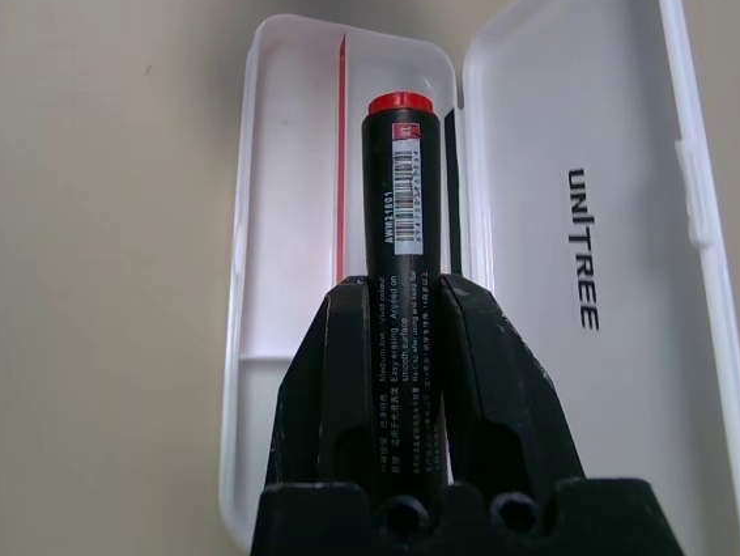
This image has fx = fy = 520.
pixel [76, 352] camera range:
167 millimeters
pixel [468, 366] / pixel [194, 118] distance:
154 millimeters
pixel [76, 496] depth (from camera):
159 millimeters
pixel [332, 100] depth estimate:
211 millimeters
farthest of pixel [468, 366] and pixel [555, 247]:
Pixel [555, 247]
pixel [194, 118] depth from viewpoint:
195 millimeters
